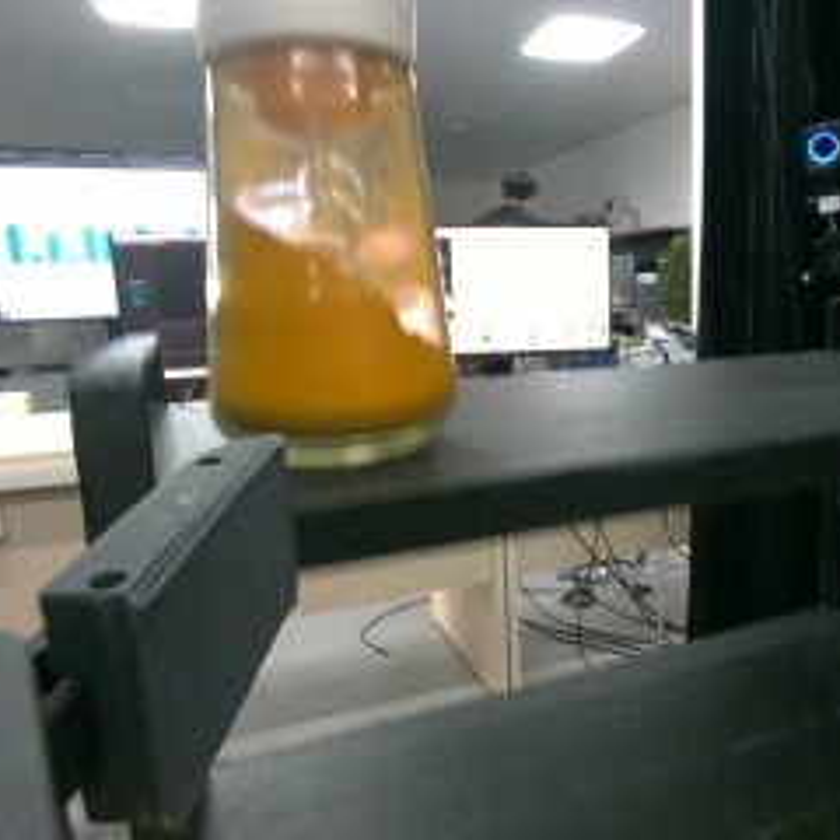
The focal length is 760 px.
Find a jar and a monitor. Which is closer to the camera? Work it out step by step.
Jar: pixel (330, 358), depth ≈ 21.5 cm
Monitor: pixel (64, 197), depth ≈ 361.7 cm
Comparison: 21.5 < 361.7
Closer to the camera: jar
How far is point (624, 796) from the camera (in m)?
0.285
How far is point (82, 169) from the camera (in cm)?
362.9
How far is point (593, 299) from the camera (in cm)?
192.2
